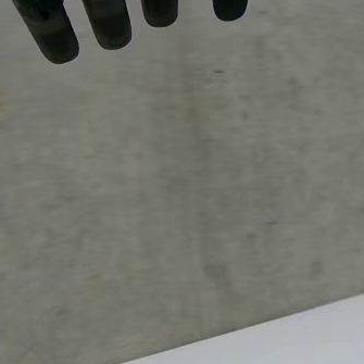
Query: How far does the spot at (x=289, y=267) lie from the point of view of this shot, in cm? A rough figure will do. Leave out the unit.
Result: 73
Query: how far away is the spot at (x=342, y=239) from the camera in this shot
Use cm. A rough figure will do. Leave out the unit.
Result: 75
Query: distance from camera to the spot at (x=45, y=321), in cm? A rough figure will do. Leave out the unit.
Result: 65
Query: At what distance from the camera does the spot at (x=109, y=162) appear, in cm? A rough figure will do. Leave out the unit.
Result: 65
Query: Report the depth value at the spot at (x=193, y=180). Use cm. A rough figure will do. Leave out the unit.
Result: 68
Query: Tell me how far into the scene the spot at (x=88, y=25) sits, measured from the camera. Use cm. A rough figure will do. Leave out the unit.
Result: 63
